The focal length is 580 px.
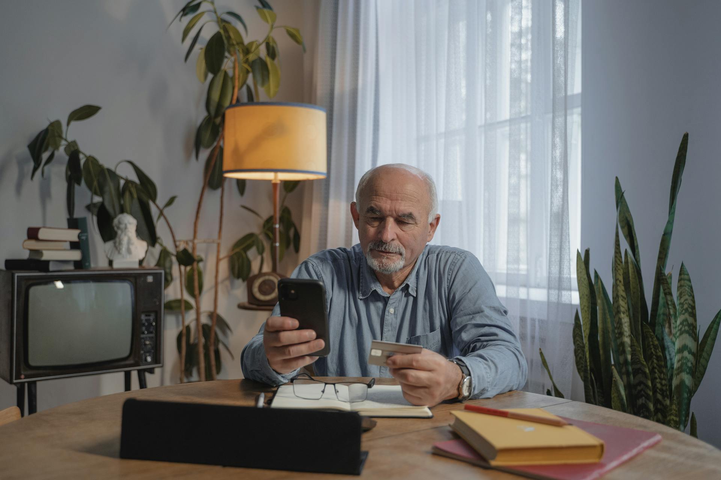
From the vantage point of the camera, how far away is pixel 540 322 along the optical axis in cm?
222

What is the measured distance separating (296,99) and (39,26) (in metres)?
1.51

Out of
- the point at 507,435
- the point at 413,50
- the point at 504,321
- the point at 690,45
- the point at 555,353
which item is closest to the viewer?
the point at 507,435

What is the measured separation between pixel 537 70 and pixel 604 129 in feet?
1.16

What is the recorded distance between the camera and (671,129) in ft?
6.01

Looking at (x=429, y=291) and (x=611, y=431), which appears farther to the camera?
(x=429, y=291)

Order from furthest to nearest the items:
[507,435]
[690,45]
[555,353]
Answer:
[555,353] > [690,45] > [507,435]

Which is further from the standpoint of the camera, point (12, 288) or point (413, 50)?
point (413, 50)

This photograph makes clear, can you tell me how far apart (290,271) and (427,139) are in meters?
1.50

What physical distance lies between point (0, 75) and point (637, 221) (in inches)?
110

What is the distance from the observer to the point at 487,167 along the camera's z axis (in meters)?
2.38

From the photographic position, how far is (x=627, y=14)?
1.98m

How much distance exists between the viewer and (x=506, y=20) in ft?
7.70

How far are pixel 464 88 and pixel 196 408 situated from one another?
81.5 inches

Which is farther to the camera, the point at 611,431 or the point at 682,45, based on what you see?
the point at 682,45

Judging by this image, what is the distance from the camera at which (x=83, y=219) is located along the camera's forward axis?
2.42 metres

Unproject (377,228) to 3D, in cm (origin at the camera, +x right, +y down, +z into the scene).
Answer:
(5, -3, 164)

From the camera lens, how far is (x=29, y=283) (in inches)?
83.0

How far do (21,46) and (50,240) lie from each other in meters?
1.07

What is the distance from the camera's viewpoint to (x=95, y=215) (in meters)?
2.63

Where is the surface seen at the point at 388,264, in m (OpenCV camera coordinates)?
(0.08, 0.07, 1.59)

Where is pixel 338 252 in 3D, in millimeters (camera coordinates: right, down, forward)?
(-65, 39, 1723)

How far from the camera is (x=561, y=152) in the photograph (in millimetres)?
2088
